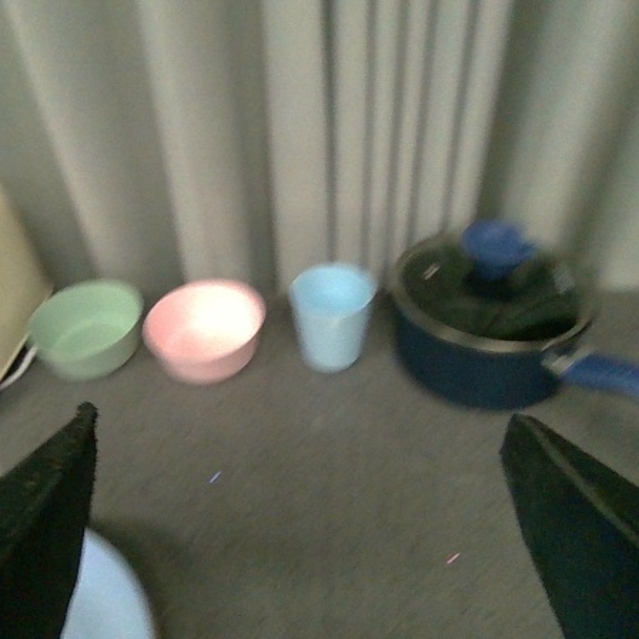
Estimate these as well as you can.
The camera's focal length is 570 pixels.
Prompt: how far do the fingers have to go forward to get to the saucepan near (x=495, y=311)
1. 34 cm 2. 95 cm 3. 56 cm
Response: 1.

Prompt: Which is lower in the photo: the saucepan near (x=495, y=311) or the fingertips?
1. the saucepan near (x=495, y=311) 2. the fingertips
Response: 2.

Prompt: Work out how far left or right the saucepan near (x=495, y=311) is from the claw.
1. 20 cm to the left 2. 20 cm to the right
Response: 2.

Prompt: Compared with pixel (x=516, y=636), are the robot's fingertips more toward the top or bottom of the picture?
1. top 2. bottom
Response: 1.

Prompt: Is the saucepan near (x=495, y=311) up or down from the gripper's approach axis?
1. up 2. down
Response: 2.

